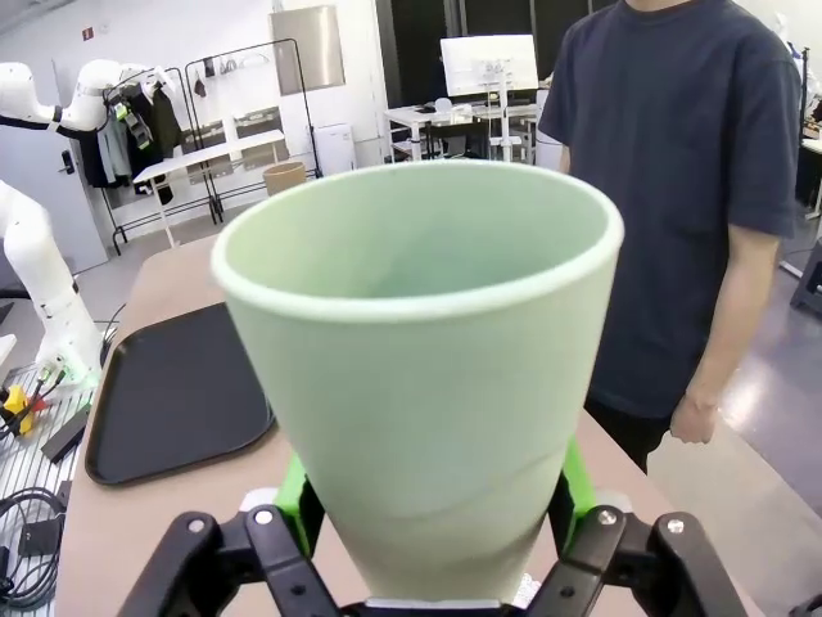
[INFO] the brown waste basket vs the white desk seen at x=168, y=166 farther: The white desk
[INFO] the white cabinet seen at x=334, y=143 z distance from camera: 396.0 cm
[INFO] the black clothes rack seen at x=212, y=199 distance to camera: 370.1 cm
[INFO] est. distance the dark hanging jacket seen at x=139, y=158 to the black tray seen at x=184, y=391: 363.8 cm
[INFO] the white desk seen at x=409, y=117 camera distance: 314.9 cm
